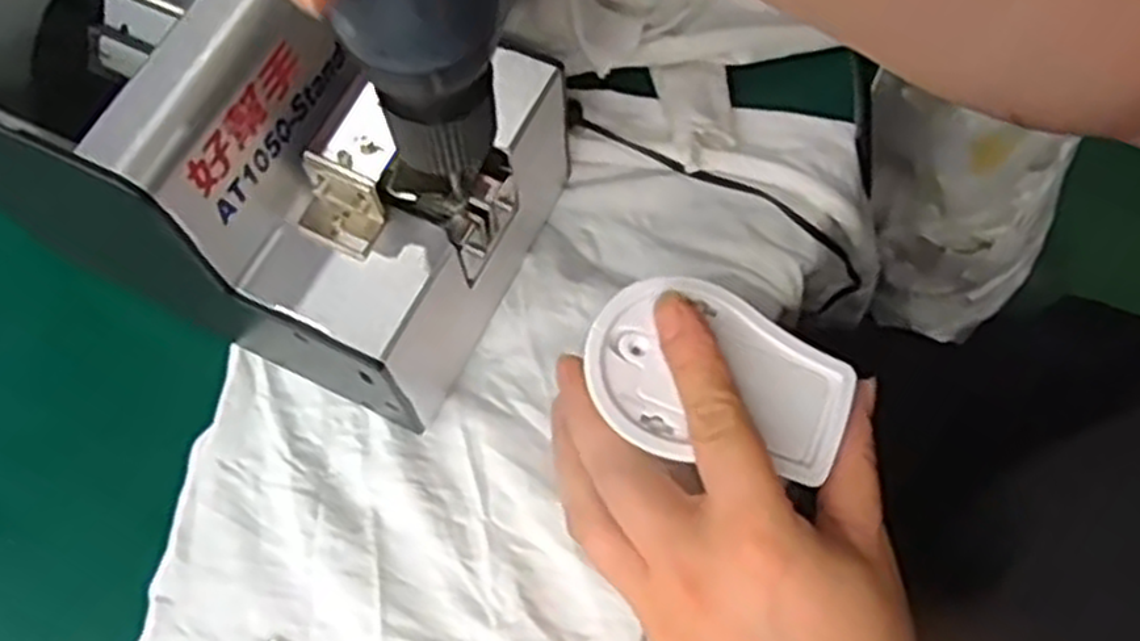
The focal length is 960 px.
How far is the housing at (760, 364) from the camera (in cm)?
32.0
